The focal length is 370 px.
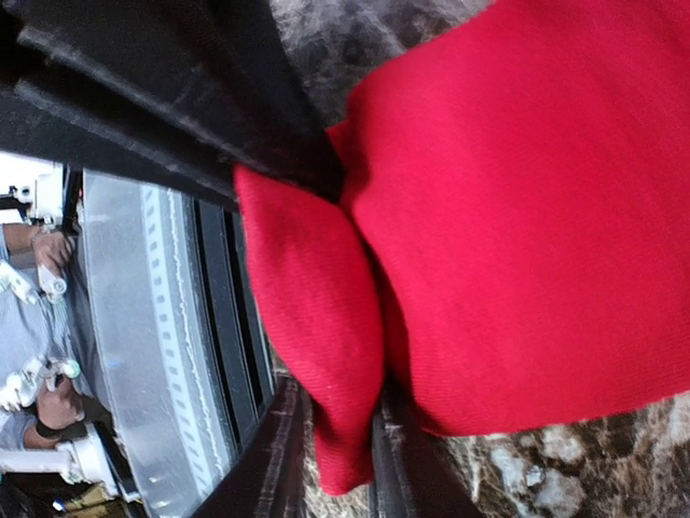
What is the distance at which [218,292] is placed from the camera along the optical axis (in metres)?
0.15

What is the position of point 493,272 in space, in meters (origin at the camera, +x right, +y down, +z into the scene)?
(0.028, 0.002, 0.062)

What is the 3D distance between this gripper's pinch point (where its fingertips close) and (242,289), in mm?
75

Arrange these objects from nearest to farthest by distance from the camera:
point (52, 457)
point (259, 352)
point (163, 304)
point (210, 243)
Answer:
point (259, 352)
point (210, 243)
point (163, 304)
point (52, 457)

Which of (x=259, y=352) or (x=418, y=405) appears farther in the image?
(x=259, y=352)

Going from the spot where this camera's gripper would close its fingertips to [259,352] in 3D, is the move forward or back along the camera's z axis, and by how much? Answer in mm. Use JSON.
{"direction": "forward", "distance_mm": 53}

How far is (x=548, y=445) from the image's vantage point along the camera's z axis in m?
0.06

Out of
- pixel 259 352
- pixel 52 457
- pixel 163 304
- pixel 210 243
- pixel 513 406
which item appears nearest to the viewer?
pixel 513 406

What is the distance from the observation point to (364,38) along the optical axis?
86mm

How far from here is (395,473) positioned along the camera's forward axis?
0.174ft

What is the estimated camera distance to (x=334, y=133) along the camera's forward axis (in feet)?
0.28

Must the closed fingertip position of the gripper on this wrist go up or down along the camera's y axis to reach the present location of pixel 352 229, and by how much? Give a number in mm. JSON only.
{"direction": "up", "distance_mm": 37}

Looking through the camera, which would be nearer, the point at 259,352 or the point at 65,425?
the point at 259,352

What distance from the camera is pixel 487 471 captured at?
0.07 m

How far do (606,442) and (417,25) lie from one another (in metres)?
0.10

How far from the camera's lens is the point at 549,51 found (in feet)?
0.16

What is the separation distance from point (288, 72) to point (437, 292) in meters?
0.05

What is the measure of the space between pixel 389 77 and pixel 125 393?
423 millimetres

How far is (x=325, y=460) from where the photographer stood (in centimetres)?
7.9

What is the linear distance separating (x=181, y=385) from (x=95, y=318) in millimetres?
387

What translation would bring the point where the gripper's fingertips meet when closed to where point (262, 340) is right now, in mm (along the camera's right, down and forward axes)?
(-27, 0, 51)

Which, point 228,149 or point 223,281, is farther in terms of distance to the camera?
point 223,281

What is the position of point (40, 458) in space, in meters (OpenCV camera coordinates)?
(-0.707, 0.476, 0.604)

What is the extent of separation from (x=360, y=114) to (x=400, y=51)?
20 millimetres

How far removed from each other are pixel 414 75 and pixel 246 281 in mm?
96

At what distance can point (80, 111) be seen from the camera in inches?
1.90

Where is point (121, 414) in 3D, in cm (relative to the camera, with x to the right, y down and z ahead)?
(-29.3, 21.3, 42.0)
